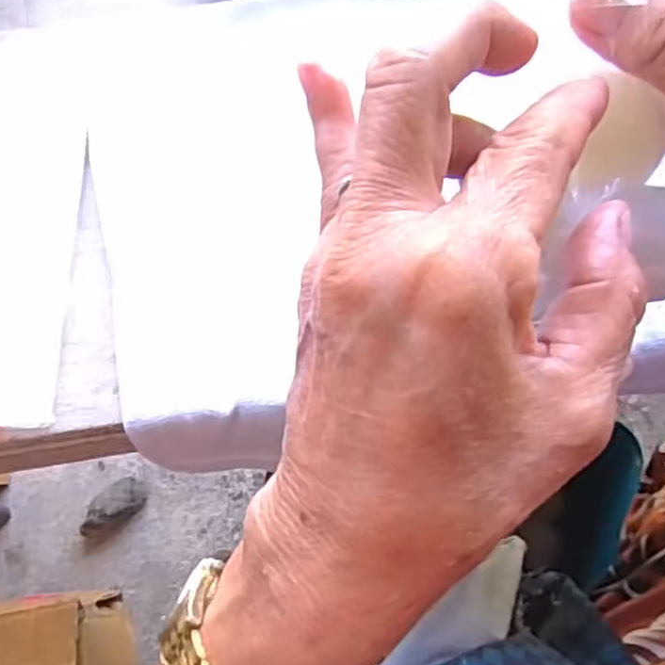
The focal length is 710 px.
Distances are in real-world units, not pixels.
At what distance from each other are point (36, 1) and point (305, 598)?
0.316 meters

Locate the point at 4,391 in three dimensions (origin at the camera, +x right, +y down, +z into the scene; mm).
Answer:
(-129, 23, 276)

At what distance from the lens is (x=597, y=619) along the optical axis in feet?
1.513

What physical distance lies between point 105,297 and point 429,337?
18.9cm

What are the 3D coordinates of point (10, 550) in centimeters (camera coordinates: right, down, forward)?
(-43.7, 29.5, 96.8)

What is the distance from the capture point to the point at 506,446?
15.1 cm

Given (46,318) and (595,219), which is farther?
(46,318)

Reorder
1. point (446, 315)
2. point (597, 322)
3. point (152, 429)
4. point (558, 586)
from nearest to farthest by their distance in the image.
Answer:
1. point (446, 315)
2. point (597, 322)
3. point (152, 429)
4. point (558, 586)

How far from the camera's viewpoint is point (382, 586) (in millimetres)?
156

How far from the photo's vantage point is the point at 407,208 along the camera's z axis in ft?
0.504

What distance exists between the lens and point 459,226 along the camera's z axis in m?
0.145

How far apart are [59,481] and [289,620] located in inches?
35.79

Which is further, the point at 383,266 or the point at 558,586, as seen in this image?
the point at 558,586

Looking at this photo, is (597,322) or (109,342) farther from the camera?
(109,342)

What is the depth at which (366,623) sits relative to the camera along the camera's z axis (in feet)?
0.525

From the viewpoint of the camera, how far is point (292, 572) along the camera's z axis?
168mm

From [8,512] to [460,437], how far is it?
989mm

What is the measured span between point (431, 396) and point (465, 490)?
0.023 metres

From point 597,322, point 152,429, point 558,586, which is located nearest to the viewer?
point 597,322

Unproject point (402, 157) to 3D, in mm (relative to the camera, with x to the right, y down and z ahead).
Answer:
(15, -38, 152)

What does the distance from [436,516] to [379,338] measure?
0.129 feet

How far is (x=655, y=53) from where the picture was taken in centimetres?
17.8

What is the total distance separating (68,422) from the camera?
28.4cm
